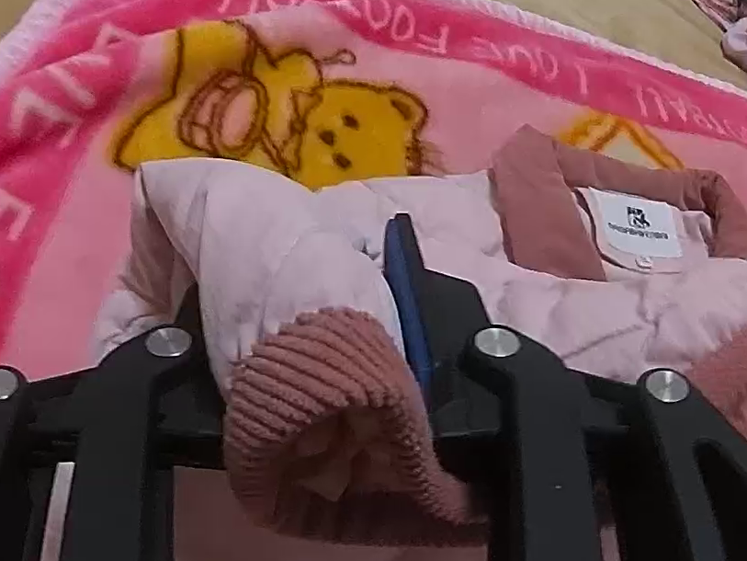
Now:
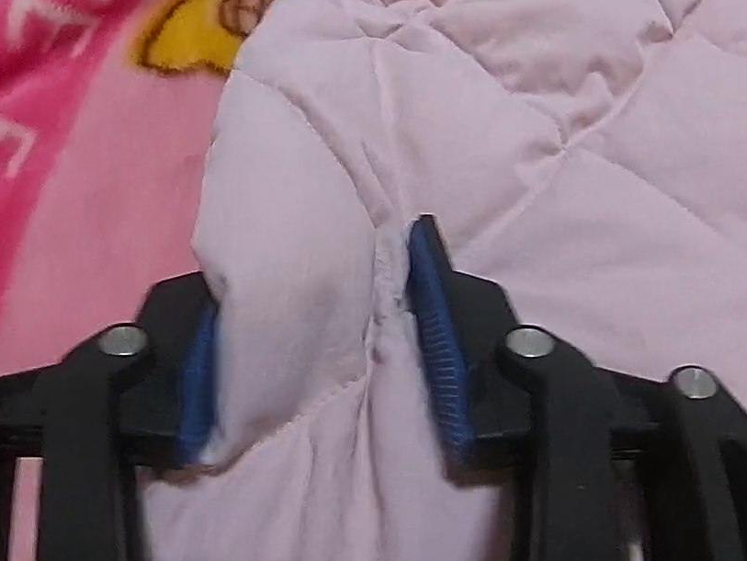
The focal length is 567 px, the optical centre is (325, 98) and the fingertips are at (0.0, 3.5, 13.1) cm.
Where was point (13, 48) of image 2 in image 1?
[14, 136]
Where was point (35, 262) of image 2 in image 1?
[35, 305]
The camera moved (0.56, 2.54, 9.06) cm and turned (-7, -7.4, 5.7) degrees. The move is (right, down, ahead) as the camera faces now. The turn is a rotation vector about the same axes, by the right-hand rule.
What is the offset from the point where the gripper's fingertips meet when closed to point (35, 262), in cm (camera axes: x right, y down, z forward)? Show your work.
Match in image 1: (35, 305)
Lens distortion: too large to triangulate
Depth ≈ 19.7 cm
Right of the camera ≈ -11.5 cm
Down from the camera ≈ 6.5 cm
Offset = (right, down, depth) - fingertips = (-11.5, 6.5, 19.7) - (0.0, 3.5, 13.1) = (-11.5, 3.0, 6.6) cm
If I closed now, would that point be between the fingertips? no
